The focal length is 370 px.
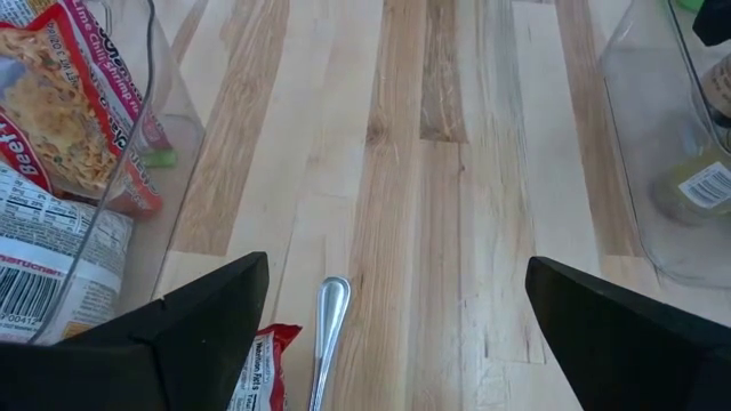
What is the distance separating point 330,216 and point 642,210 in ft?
0.78

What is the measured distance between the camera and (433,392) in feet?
0.74

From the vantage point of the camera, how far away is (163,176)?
284mm

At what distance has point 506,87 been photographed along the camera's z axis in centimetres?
33.3

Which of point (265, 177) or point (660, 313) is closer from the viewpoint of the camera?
point (660, 313)

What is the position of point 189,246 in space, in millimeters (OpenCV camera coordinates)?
(-127, 27, 265)

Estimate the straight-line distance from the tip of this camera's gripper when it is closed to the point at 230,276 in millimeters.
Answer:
48

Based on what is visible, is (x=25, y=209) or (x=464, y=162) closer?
(x=25, y=209)

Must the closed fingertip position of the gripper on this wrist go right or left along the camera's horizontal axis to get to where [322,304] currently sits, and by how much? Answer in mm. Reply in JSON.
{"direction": "left", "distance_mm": 39}

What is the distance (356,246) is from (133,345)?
8.34 inches

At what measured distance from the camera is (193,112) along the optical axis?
0.32 meters

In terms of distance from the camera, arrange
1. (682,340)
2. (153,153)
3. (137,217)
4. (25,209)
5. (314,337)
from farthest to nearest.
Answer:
1. (153,153)
2. (137,217)
3. (314,337)
4. (25,209)
5. (682,340)

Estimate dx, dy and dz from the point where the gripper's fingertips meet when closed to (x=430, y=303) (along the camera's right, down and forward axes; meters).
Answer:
(0.033, 0.046, 0.141)

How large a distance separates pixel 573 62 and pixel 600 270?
0.665ft

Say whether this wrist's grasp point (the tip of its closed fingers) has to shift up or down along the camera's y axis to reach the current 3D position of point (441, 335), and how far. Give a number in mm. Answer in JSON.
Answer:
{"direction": "down", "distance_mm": 64}

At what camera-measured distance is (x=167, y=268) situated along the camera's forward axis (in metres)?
0.26

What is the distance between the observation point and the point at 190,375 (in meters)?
0.07

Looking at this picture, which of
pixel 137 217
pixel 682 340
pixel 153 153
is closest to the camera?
pixel 682 340

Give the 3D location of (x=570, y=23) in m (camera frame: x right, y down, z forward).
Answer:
(0.206, -0.185, 0.370)

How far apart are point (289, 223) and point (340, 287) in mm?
62

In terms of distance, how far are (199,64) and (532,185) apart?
0.31m

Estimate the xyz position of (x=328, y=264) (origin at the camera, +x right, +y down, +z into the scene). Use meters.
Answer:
(-0.026, 0.040, 0.261)

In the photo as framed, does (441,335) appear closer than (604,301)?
No

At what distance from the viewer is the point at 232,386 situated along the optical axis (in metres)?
0.09

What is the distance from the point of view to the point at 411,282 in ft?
0.84

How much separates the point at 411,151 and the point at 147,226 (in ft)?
0.68

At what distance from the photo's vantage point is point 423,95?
0.33 m
